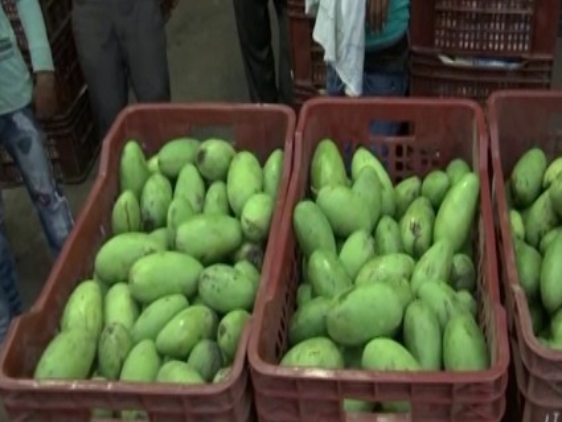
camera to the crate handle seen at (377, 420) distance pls 1.85 m
